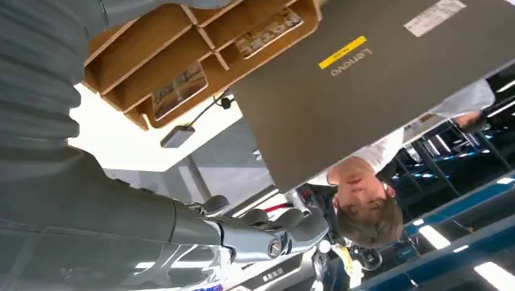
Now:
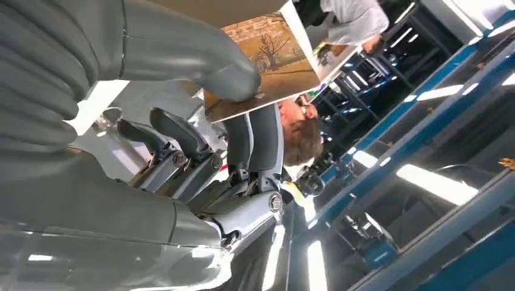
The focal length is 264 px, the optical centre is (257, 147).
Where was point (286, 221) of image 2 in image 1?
[326, 281]
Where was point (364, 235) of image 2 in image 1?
out of view
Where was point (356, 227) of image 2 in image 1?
out of view
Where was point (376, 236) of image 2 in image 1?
out of view
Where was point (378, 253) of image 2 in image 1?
out of view
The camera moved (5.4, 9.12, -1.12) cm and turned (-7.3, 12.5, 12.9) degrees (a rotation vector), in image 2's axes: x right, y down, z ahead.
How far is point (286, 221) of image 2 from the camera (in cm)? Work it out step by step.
Same point in image 1: (326, 281)
Lens distortion: small
With the camera's turn undone = (326, 281) rotated by (7.3, -12.5, -12.9) degrees = (287, 226)
Parallax in y = 226 − 221 = 5 px, too small to triangulate
Depth by eye ≈ 532.6 cm
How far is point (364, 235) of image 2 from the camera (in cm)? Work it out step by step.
Same point in image 1: out of view, so can't triangulate
Depth by eye ≈ 212.3 cm
